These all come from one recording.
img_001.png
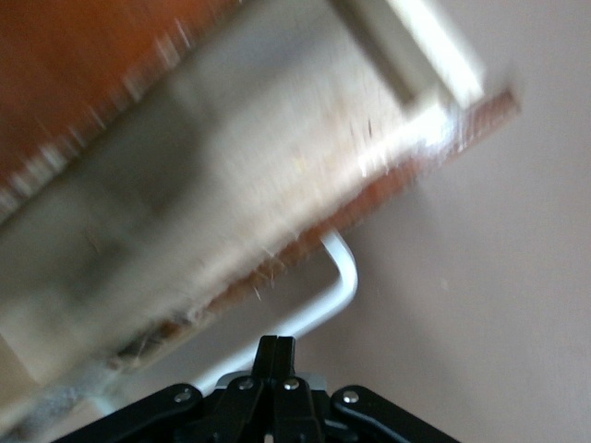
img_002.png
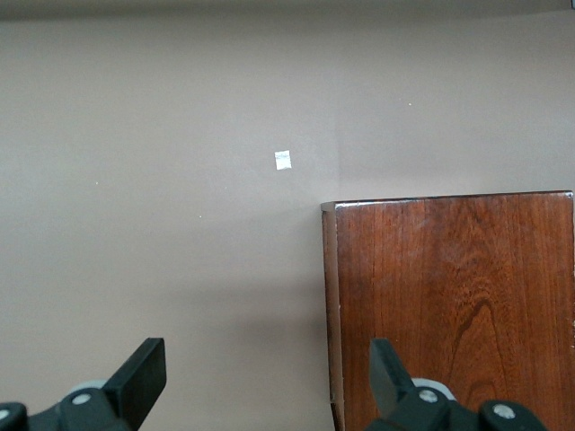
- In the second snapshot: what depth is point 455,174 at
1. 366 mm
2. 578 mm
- 2. 578 mm
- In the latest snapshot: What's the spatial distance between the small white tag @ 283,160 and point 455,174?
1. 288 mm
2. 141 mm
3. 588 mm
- 1. 288 mm
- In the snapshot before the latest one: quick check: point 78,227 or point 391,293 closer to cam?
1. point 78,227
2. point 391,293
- 1. point 78,227
